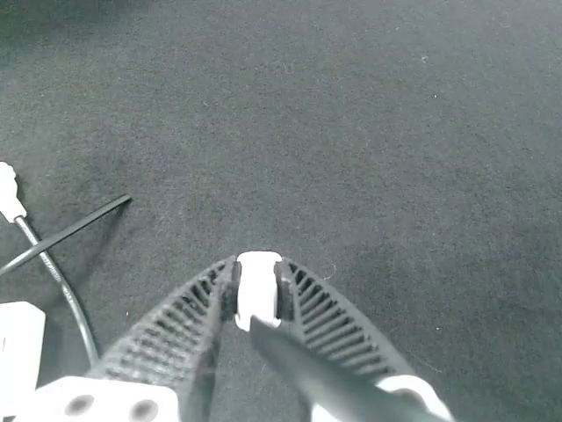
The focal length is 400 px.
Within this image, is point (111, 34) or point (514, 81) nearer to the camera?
point (514, 81)

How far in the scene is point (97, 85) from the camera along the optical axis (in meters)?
0.27

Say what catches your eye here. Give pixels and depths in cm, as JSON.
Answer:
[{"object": "small white plug", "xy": [257, 296], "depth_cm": 11.7}]

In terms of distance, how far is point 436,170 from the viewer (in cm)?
22.8

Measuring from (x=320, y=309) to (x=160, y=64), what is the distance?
22.9 centimetres

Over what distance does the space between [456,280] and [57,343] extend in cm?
19.9

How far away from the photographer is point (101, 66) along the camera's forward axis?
275 mm

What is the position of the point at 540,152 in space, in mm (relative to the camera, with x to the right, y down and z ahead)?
(152, -30, 231)

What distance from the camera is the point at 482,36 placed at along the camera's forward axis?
27.4 centimetres

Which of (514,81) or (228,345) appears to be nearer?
(228,345)

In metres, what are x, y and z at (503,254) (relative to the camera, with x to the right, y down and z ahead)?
(0.117, 0.025, 0.205)

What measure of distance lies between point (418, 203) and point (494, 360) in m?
0.08

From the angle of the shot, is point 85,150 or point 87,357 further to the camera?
point 85,150

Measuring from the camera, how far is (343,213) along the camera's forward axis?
0.22 m

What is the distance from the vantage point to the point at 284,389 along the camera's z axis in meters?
0.18

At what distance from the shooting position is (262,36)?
11.08 inches

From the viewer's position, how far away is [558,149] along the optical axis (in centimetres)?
23.1

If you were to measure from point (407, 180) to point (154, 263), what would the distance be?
0.479 feet
